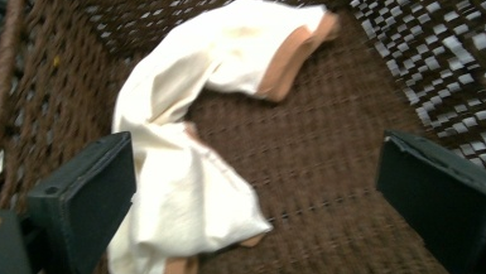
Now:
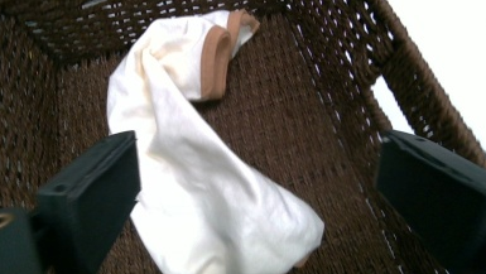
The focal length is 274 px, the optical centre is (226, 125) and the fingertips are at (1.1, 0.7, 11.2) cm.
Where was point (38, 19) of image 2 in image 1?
[100, 3]
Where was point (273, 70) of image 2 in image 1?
[345, 66]
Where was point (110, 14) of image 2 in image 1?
[174, 2]
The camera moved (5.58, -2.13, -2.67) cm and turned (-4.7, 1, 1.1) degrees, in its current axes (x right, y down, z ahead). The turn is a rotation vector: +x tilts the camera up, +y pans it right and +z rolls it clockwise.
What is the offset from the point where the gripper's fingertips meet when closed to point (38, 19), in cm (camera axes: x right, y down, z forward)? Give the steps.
In image 1: (100, 3)
Lens distortion: small
With the camera's turn undone = (100, 3) rotated by (4.7, -1, -1.1) degrees = (86, -24)
Disparity in x = 86 - 38 = 48 px
Pixels from centre = 86 - 226 = -140 px
Depth = (focal length · move right - pixels from centre · move ahead) / disparity = (274 · 5.58 - (-140) · (-2.67)) / 48 = (1528.92 - 373.8) / 48 = 1155.12 / 48 = 24.1 cm
Right of the camera ≈ -16.7 cm
Down from the camera ≈ -9.5 cm
From the fingertips = (right, down, depth) - fingertips = (-16.7, -9.5, 24.1) - (1.1, 0.7, 11.2) = (-17.8, -10.2, 12.9) cm
Between the fingers? no
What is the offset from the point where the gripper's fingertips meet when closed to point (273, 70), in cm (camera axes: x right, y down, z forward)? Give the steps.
In image 1: (345, 66)
Lens distortion: small
With the camera's turn undone = (345, 66) rotated by (4.7, -1, -1.1) degrees = (340, 40)
Disparity in x = 340 - 273 = 67 px
Pixels from centre = 340 - 226 = 114 px
Depth = (focal length · move right - pixels from centre · move ahead) / disparity = (274 · 5.58 - 114 · (-2.67)) / 67 = (1528.92 - (-304.38)) / 67 = 1833.3 / 67 = 27.4 cm
Right of the camera = (x - centre x) · depth / focal length = (273 - 226) · 27.4 / 274 = 4.7 cm
Down from the camera = (y - centre y) · depth / focal length = (70 - 125) · 27.4 / 274 = -5.5 cm
From the fingertips = (right, down, depth) - fingertips = (4.7, -5.5, 27.4) - (1.1, 0.7, 11.2) = (3.6, -6.2, 16.2) cm
Between the fingers? no
